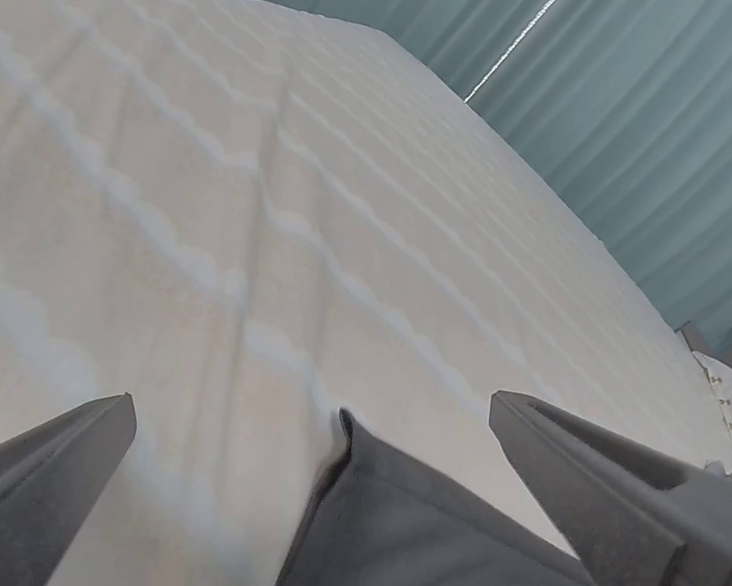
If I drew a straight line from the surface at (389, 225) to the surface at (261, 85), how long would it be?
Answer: I'd say 0.17 meters.
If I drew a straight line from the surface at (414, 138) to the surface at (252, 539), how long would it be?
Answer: I'd say 0.48 meters.
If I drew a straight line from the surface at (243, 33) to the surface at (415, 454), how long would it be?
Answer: I'd say 0.43 meters.
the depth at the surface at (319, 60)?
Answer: It's roughly 0.46 meters from the lens.
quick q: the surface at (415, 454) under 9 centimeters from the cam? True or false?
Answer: False
